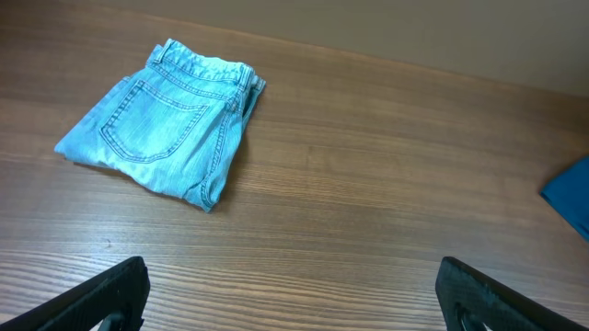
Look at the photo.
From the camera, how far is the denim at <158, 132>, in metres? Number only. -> 0.44
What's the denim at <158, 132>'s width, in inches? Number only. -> 9
